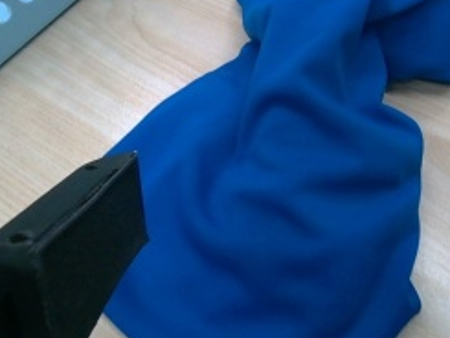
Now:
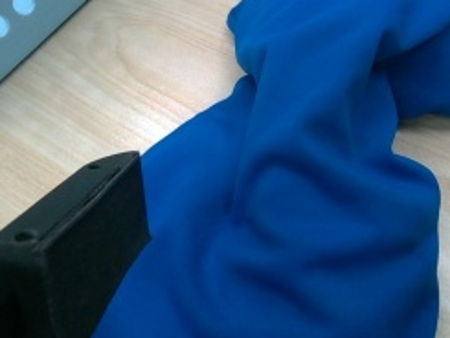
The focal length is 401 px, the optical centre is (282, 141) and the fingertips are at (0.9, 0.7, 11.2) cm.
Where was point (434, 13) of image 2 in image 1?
out of view
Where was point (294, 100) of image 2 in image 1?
[294, 51]
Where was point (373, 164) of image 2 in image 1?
[364, 111]
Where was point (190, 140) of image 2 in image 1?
[198, 94]
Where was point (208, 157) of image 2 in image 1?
[215, 106]
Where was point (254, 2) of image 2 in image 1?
out of view
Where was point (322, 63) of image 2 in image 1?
[319, 21]
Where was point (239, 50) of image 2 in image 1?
[246, 18]
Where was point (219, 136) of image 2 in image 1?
[225, 90]
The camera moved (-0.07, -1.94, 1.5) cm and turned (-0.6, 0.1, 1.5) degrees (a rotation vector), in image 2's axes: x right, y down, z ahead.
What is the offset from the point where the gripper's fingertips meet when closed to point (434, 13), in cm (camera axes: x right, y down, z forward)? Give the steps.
Match in image 1: out of view, so can't triangulate
Depth ≈ 13.1 cm
Right of the camera = (x − centre x) × depth ÷ focal length = (434 − 282) × 13.1 ÷ 401 = 5.0 cm
Down from the camera = (y − centre y) × depth ÷ focal length = (13 − 141) × 13.1 ÷ 401 = -4.2 cm
From the fingertips = (right, down, depth) − fingertips = (5.0, -4.2, 13.1) − (0.9, 0.7, 11.2) = (4.1, -4.9, 1.9) cm
Between the fingers? no
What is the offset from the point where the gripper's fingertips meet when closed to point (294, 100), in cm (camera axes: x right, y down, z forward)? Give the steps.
Match in image 1: (294, 51)
Lens distortion: small
Corrected for the turn = (294, 51) rotated by (0.6, -0.1, -1.5) degrees = (291, 46)
Disparity in y = 46 − 100 = -54 px
Pixels from centre = 46 − 141 = -95 px
Depth = (focal length × move down − pixels from centre × move ahead) ÷ disparity = (401 × (-1.94) − (-95) × 1.5) ÷ (-54) = (-777.94 − (-142.5)) ÷ (-54) = -635.44 ÷ (-54) = 11.8 cm
Right of the camera = (x − centre x) × depth ÷ focal length = (294 − 282) × 11.8 ÷ 401 = 0.4 cm
Down from the camera = (y − centre y) × depth ÷ focal length = (100 − 141) × 11.8 ÷ 401 = -1.2 cm
From the fingertips = (right, down, depth) − fingertips = (0.4, -1.2, 11.8) − (0.9, 0.7, 11.2) = (-0.5, -1.9, 0.6) cm
Between the fingers? maybe
